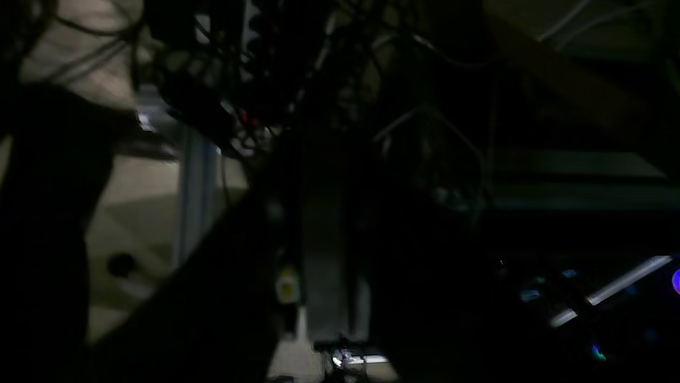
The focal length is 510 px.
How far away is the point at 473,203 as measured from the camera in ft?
2.421

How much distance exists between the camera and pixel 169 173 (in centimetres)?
106.7

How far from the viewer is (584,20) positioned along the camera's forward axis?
2.668 feet

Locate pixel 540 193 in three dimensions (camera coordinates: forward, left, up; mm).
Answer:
(743, -300, -3)

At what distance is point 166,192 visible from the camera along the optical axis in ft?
3.668

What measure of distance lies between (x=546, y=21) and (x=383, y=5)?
10.84 inches

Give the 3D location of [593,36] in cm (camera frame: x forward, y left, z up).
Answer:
(83.6, -43.1, 26.3)

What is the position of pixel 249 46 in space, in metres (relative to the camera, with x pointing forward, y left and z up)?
(0.725, 0.128, 0.206)

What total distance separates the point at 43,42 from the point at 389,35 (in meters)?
0.505

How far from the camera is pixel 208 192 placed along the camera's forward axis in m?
0.793

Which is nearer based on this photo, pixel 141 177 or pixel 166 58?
pixel 166 58

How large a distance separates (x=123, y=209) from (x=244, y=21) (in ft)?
2.126

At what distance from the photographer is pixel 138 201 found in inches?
44.86

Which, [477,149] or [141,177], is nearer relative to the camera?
[477,149]

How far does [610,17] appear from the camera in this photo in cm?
81.2

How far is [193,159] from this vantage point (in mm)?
808

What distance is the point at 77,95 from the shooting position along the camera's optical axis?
821 millimetres

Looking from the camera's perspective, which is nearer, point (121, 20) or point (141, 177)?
point (121, 20)

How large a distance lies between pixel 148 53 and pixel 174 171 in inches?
13.39

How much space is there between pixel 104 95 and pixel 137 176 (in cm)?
28.3

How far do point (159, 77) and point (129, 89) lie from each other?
7.7cm
